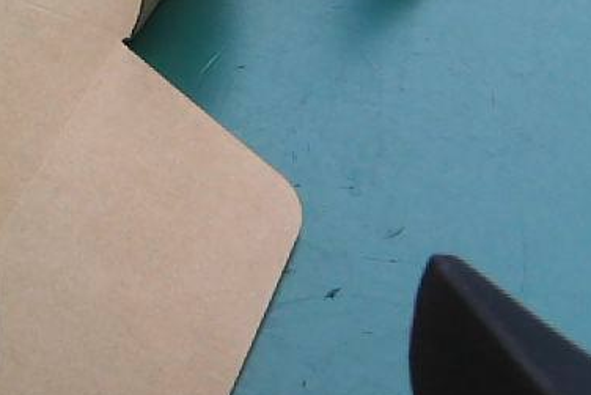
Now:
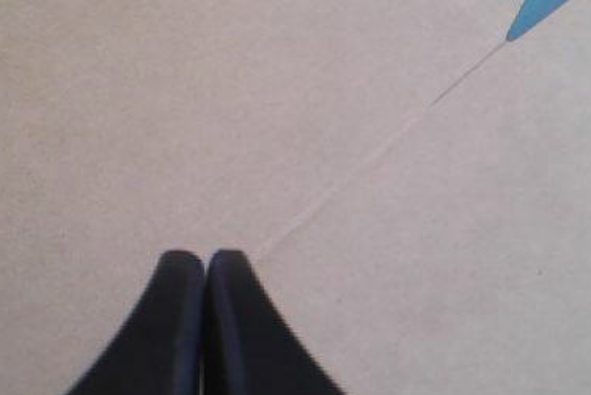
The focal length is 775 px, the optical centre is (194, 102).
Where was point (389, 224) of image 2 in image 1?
[148, 210]
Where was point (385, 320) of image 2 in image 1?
[164, 291]
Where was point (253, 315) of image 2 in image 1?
on the gripper
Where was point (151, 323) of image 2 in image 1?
on the gripper
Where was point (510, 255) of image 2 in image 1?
[253, 198]
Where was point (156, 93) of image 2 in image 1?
out of view
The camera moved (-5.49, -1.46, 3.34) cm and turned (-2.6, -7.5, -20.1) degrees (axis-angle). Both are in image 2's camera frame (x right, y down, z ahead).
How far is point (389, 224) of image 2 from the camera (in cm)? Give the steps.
Same point in image 1: (148, 210)
Lens distortion: small
Corrected for the turn = (148, 210) rotated by (2.6, 7.5, 20.1) degrees = (219, 170)
Shift in x = 219 - 389 = -170 px
Pixels from centre = 219 - 194 = 25 px
Depth = (focal length * move right - pixels from centre * move ahead) / shift = (775 * (-5.49) - 25 * 3.34) / (-170) = (-4254.75 - 83.5) / (-170) = -4338.25 / (-170) = 25.5 cm
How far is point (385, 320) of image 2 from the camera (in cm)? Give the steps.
Same point in image 1: (164, 291)
Lens distortion: small
Corrected for the turn = (164, 291) rotated by (2.6, 7.5, 20.1) degrees = (207, 250)
Shift in x = 207 - 385 = -178 px
Pixels from centre = 207 - 194 = 13 px
Depth = (focal length * move right - pixels from centre * move ahead) / shift = (775 * (-5.49) - 13 * 3.34) / (-178) = (-4254.75 - 43.42) / (-178) = -4298.17 / (-178) = 24.1 cm
